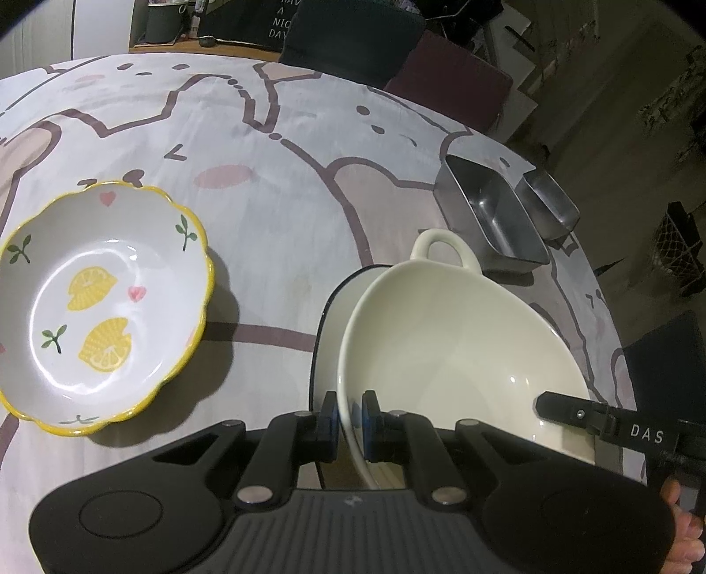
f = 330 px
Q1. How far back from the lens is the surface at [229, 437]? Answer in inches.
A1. 3.2

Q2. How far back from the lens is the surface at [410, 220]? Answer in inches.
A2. 11.7

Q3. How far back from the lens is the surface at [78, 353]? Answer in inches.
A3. 5.4

